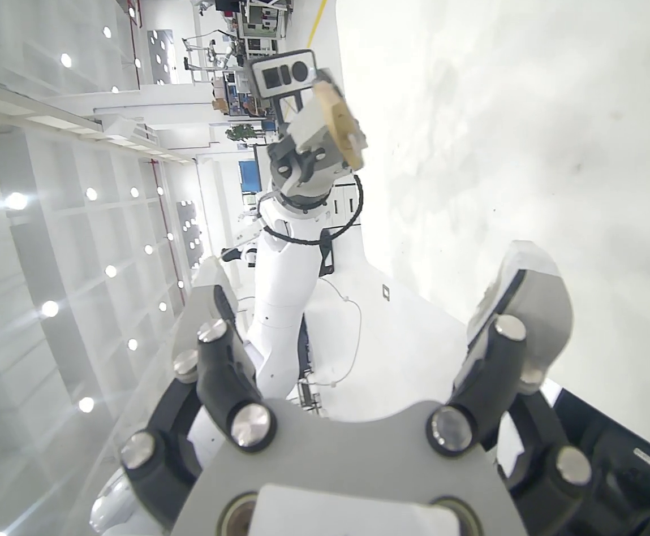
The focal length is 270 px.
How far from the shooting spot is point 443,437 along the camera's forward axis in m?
0.063

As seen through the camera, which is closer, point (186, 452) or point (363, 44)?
point (186, 452)

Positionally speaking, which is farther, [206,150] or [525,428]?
[206,150]

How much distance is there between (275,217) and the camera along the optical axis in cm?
33.6

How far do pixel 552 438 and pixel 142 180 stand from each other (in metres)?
7.512

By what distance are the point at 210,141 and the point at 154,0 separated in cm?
329.3

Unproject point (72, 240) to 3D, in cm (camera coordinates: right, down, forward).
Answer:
(-400.5, -42.0, 419.1)

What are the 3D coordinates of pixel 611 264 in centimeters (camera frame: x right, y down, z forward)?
(21.0, -0.1, 17.9)

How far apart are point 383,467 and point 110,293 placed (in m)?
6.375

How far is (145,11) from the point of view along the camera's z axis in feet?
17.143

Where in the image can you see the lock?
(340, 122)

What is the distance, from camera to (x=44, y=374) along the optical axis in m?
3.690

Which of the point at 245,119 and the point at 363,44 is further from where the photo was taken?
the point at 245,119

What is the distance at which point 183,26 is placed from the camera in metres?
5.328

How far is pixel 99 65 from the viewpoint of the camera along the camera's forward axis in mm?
4774

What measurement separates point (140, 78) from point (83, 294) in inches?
185.45

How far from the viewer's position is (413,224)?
43.3 cm

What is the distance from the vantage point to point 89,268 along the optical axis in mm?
4552
